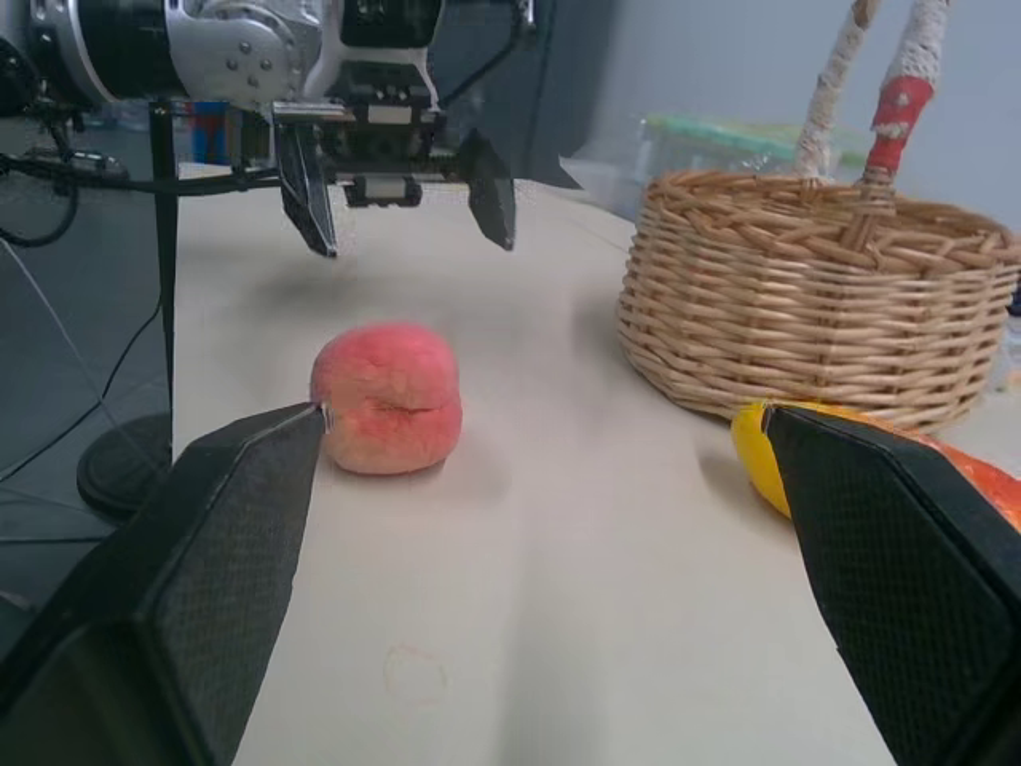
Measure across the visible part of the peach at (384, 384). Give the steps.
Real span ≈ 5.8 cm
Edge pixels: (378, 323), (393, 474)
Span in pixels = sqrt((393 - 378)^2 + (474 - 323)^2) = 152 px
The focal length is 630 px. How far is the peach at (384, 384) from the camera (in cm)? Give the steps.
Distance = focal length * real span / span in pixels = 630 * 5.8 / 152 = 24.0 cm
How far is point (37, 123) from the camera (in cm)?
34.1
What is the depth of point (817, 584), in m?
0.085
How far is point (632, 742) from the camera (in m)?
0.165
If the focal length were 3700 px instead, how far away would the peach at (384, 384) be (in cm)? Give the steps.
Distance = focal length * real span / span in pixels = 3700 * 5.8 / 152 = 141.2 cm
